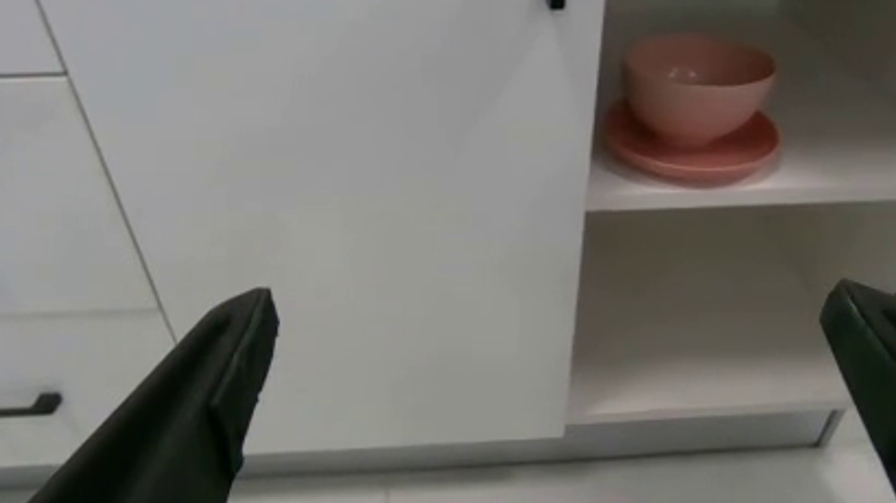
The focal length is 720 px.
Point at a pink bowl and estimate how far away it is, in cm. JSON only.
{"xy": [689, 106], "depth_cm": 65.2}
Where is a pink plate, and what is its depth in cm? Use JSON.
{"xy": [737, 156], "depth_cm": 67.2}
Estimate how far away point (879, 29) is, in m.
0.796
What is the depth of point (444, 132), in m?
0.573
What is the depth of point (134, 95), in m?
0.534
